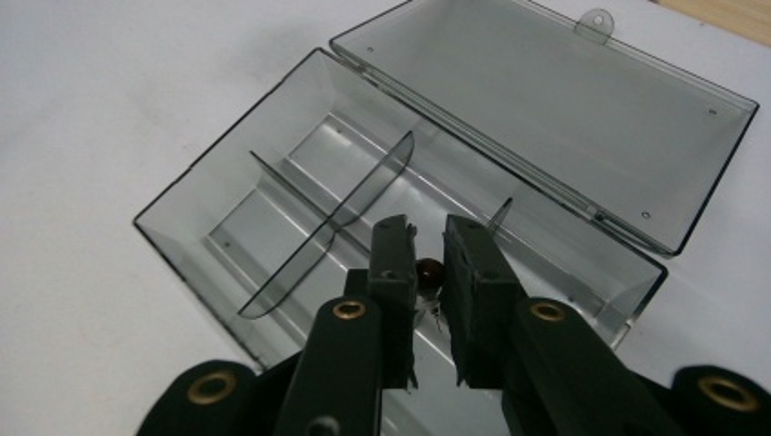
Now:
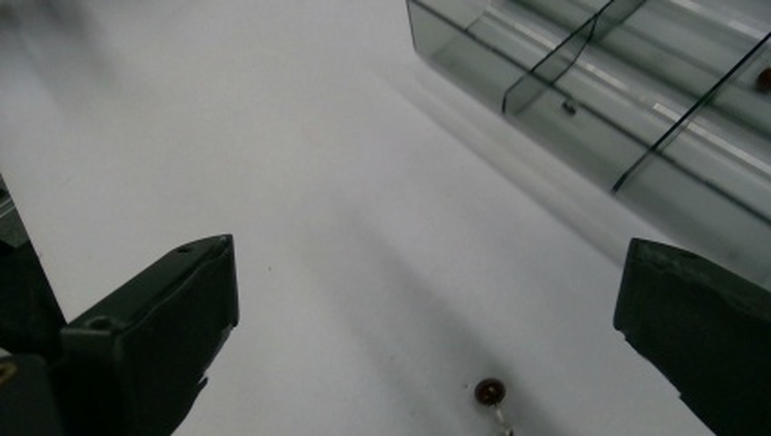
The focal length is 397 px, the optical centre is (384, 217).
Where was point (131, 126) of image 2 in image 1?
out of view
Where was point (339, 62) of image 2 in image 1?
[123, 241]
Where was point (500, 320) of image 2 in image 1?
out of view
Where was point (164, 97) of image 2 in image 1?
out of view
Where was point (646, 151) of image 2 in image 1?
hidden
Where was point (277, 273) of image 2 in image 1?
out of view
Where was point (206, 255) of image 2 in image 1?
on the gripper
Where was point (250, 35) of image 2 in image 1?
[42, 205]
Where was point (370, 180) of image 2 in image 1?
[138, 387]
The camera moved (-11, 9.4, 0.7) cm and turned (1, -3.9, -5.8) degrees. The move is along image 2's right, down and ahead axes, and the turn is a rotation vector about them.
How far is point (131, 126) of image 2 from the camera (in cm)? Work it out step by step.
Match in image 1: out of view, so can't triangulate
Estimated depth ≈ 24.2 cm
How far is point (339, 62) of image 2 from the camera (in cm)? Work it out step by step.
Match in image 1: (123, 241)
Lens distortion: small
With the camera's turn undone = (123, 241) rotated by (-1, 3.9, 5.8) degrees = (159, 223)
Disparity in x = 159 - 339 = -180 px
Pixels from centre = 159 - 384 = -225 px
Depth = (focal length × move right - pixels from centre × move ahead) / disparity = (397 × (-11) - (-225) × 0.7) / (-180) = (-4367 - (-157.5)) / (-180) = -4209.5 / (-180) = 23.4 cm
